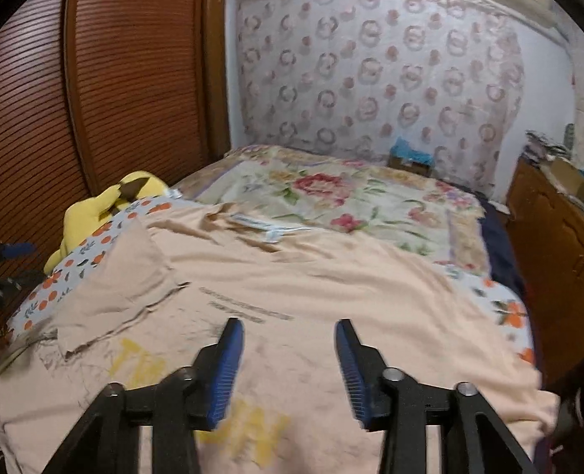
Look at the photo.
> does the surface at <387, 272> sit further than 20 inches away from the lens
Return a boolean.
false
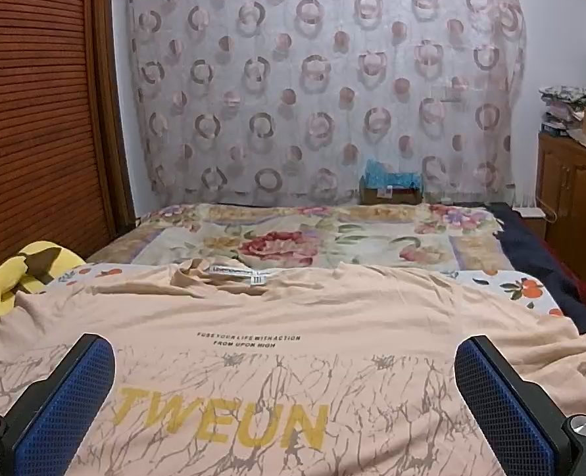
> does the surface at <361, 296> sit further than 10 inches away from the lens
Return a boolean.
true
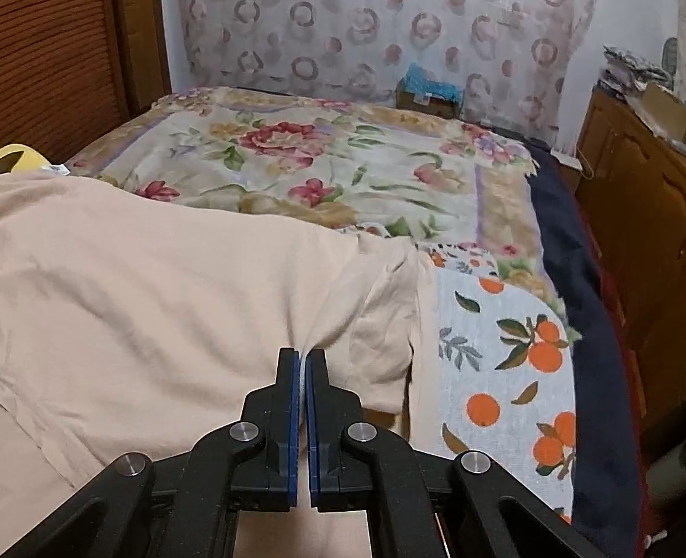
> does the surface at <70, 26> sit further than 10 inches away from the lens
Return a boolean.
true
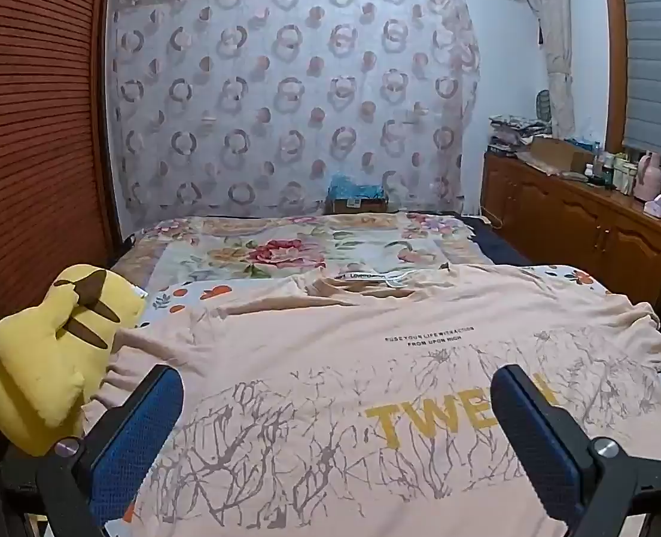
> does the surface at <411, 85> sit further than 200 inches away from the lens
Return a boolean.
false
